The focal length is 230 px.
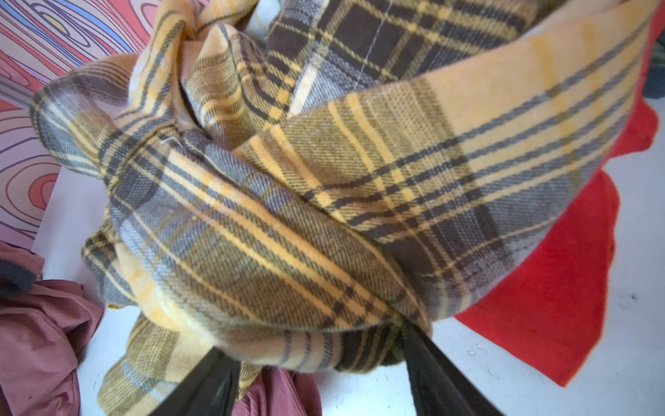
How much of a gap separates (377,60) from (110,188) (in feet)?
0.458

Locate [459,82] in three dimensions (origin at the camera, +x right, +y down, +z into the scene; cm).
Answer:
(4.3, -3.6, 7.2)

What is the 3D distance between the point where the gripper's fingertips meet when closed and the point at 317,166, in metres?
0.066

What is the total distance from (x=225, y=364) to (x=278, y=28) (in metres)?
0.138

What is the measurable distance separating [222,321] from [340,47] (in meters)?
0.108

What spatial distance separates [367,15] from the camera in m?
0.093

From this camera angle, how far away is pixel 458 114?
7.6 centimetres

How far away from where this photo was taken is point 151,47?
0.459ft

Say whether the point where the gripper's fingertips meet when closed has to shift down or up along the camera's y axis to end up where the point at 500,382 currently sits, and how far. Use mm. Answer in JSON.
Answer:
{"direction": "down", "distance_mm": 50}

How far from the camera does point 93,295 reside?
1.175ft

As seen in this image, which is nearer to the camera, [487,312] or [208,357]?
[208,357]

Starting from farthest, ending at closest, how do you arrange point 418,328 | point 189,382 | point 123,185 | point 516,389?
1. point 516,389
2. point 123,185
3. point 418,328
4. point 189,382

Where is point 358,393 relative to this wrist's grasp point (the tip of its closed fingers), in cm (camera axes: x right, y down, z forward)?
(2.9, 8.0, 7.7)

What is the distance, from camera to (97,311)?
33.7 cm

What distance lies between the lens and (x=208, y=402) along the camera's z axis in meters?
0.067

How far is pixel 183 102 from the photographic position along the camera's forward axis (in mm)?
131

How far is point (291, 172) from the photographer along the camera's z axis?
0.094 metres

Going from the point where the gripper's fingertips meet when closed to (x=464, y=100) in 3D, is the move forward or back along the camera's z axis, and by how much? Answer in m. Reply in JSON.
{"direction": "back", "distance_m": 0.021}

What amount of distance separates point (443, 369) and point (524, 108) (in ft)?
0.257

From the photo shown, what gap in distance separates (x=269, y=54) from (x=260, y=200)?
0.072 metres

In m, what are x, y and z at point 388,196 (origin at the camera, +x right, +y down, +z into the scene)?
(0.027, -0.004, 0.093)

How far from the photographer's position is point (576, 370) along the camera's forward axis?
123 mm

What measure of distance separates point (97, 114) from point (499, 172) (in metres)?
0.211

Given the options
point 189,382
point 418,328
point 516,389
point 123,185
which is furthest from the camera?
point 516,389

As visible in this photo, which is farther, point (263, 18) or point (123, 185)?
point (263, 18)

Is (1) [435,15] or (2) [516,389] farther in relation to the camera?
(2) [516,389]

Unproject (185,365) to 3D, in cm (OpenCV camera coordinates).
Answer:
(-6.4, 7.1, 11.0)
